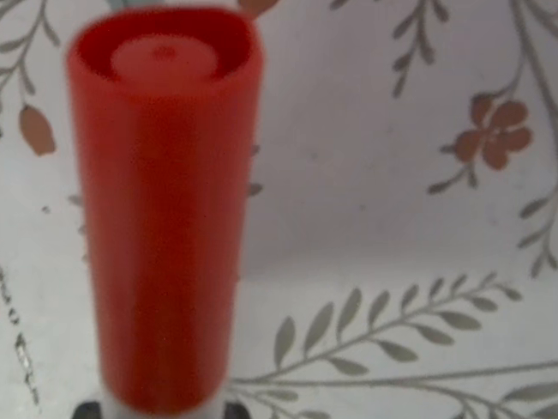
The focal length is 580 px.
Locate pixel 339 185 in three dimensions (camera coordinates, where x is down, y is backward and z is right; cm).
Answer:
(-0.5, -11.4, 1.0)

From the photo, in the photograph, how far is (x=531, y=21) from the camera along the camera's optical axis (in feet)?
0.348

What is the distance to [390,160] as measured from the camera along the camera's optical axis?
113 millimetres

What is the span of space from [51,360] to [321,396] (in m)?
0.057

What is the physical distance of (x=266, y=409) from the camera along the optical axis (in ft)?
0.426

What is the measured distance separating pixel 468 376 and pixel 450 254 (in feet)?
0.081

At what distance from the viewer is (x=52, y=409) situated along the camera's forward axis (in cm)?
12.8

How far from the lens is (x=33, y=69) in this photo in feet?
0.334

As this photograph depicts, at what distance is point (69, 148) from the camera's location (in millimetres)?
108

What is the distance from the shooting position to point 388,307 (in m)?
0.123

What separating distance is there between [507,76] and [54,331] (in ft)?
0.328

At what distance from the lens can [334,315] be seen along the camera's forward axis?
0.404 ft

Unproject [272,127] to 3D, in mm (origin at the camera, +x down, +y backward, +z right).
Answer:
(-15, -109, -2)

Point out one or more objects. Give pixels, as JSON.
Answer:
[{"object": "red cap", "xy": [161, 215]}]

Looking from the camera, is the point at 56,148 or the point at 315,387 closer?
the point at 56,148

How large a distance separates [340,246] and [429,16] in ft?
0.141
